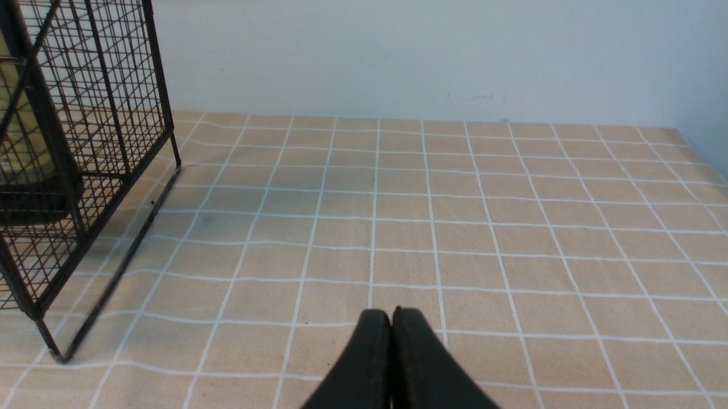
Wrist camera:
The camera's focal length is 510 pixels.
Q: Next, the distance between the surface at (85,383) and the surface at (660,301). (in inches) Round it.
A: 14
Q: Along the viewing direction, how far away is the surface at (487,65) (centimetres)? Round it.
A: 55
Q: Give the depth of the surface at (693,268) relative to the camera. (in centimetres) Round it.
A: 38
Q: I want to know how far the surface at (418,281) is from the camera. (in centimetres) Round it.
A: 36
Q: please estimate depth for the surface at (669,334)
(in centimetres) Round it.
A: 33
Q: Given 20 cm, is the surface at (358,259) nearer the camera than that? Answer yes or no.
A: no
